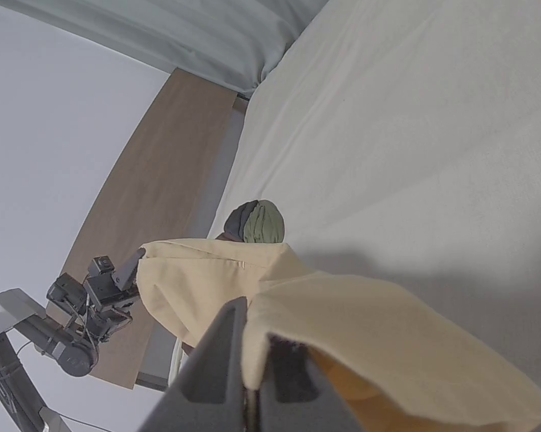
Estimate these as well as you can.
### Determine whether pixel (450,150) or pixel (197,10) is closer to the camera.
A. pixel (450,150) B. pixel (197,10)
A.

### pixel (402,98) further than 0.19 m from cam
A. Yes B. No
A.

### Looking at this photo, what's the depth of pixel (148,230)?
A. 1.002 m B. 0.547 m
A.

